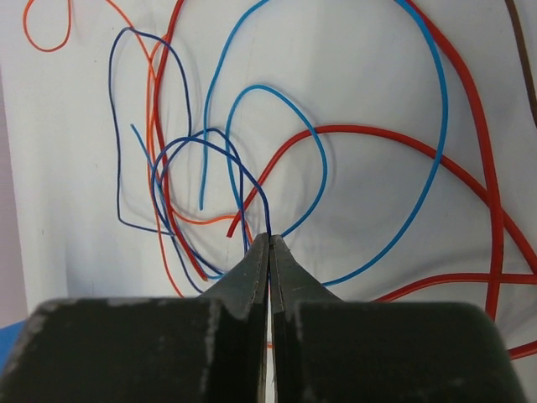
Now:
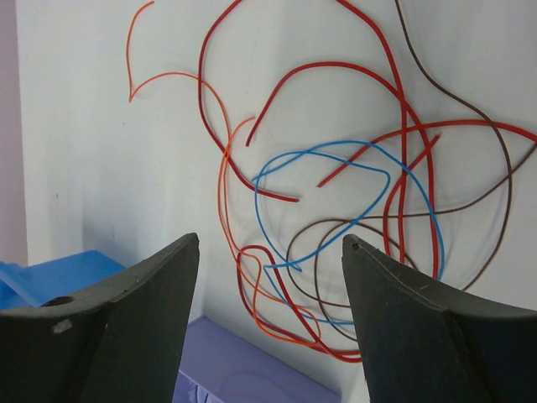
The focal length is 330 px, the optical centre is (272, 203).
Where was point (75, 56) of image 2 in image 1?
[46, 75]
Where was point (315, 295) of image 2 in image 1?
out of view
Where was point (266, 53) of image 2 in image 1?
[261, 98]
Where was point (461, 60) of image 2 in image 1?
out of view
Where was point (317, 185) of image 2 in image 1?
hidden
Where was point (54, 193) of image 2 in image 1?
[40, 228]
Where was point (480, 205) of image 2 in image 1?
out of view
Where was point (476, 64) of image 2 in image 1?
out of view
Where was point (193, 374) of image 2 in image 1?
out of view
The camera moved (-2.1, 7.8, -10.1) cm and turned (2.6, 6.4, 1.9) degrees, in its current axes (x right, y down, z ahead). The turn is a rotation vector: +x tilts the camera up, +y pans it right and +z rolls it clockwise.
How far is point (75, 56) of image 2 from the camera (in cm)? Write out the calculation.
In image 1: (46, 75)
Lens distortion: small
Corrected for the turn = (46, 75) rotated by (-2.6, -6.4, -1.9) degrees = (-13, 90)
Shift in x = -13 - 75 = -88 px
Pixels from centre = -13 - 272 = -285 px
Depth = (focal length * move right - pixels from centre * move ahead) / shift = (330 * (-2.1) - (-285) * (-10.1)) / (-88) = (-693 - 2878.5) / (-88) = -3571.5 / (-88) = 40.6 cm
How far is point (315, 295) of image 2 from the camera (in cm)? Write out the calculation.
In image 1: out of view, so can't triangulate
Estimated depth: about 28.2 cm
